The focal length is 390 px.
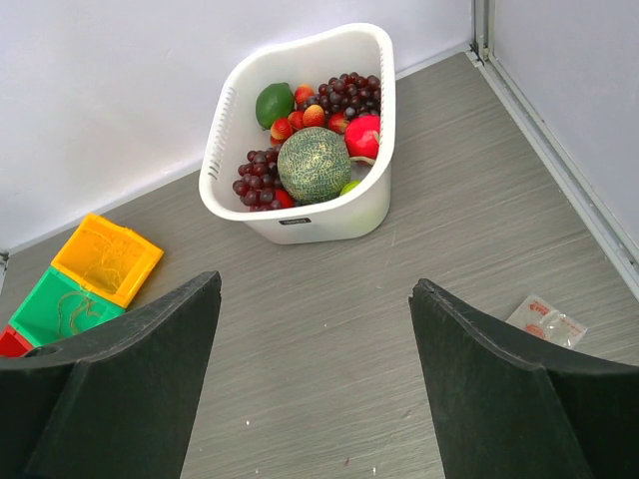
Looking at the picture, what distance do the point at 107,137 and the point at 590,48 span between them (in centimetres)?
79.0

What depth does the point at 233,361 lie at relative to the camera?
0.59m

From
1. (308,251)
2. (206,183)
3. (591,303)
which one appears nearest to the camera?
(591,303)

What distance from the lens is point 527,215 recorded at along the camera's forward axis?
1.772ft

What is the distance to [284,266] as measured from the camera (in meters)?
0.64

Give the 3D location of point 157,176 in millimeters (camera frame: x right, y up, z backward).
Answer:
(-360, 139, -855)

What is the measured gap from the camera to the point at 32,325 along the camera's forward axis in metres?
0.71

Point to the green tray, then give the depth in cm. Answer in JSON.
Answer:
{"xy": [62, 307], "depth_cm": 75.3}

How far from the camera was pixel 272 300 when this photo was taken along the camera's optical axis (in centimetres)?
61.9

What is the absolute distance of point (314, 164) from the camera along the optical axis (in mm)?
562

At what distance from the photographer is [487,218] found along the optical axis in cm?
55.8

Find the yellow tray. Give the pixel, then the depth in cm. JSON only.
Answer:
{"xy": [108, 259], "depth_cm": 78.7}

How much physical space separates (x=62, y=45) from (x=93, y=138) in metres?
0.19

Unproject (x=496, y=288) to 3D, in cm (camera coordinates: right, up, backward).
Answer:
(23.1, -6.5, -51.1)

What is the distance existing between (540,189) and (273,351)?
0.45 metres

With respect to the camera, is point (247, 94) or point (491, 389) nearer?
point (491, 389)

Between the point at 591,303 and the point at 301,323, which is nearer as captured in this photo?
the point at 591,303

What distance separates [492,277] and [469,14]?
0.49 meters

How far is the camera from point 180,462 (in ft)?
0.37
